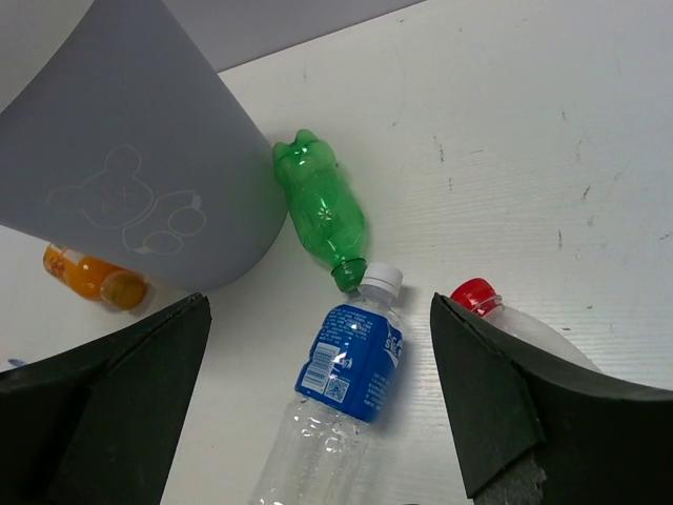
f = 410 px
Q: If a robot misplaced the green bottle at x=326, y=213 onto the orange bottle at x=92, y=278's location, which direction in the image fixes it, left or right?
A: Right
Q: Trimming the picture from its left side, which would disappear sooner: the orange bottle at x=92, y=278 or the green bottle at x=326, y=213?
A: The orange bottle
